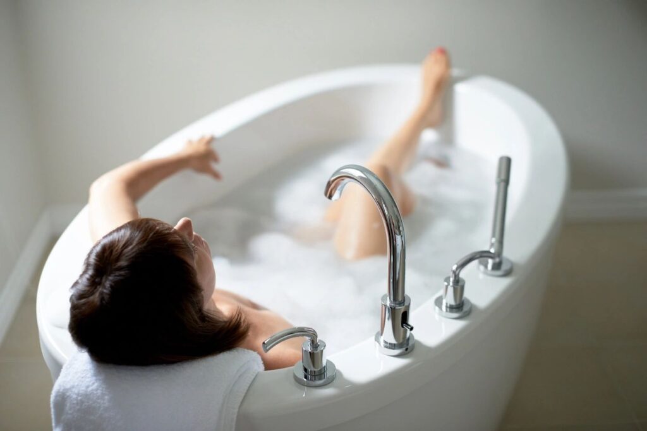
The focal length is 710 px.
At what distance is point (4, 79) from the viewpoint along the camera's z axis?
2.23m

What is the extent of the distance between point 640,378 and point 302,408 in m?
1.21

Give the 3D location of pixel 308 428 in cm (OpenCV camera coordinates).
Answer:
(-2, 30, 101)

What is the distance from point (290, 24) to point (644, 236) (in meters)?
1.46

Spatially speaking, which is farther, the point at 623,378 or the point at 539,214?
the point at 623,378

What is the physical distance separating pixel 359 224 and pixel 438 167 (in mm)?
575

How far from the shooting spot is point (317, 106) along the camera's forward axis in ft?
7.50

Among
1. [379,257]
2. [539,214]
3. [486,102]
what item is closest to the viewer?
[539,214]

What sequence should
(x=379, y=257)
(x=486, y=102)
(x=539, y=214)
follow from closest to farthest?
1. (x=539, y=214)
2. (x=379, y=257)
3. (x=486, y=102)

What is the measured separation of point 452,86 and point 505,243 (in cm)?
101

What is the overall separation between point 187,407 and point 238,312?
0.19 meters

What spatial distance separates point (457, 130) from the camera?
2.30 metres

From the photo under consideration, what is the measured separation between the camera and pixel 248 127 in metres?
2.05

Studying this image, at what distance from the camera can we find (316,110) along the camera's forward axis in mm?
2289

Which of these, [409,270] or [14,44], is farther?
[14,44]

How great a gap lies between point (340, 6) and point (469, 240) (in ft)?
3.31

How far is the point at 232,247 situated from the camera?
6.12ft

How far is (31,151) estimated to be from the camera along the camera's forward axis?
2.45m

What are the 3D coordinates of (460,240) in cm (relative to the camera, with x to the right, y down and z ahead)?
(36, 6, 187)

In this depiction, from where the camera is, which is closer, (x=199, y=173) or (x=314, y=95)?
(x=199, y=173)

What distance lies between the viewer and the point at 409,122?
220cm

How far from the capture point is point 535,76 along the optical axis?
2.54 metres

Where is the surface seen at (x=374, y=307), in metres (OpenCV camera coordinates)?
(0.11, 0.20, 1.56)
